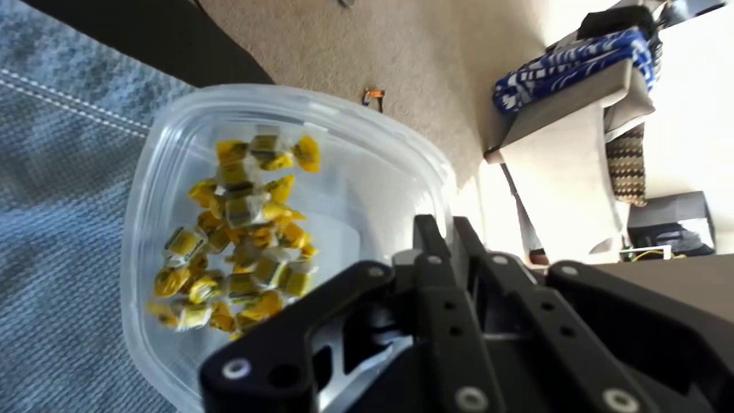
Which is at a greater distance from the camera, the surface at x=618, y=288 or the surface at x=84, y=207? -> The surface at x=84, y=207.
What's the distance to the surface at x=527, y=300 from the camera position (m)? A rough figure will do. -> 0.10 metres.
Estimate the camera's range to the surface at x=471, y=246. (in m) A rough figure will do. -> 0.14 metres.
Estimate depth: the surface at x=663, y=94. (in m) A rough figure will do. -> 2.67 metres.
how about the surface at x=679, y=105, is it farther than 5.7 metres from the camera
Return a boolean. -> False
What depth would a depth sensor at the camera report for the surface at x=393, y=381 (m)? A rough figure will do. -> 0.08 metres.
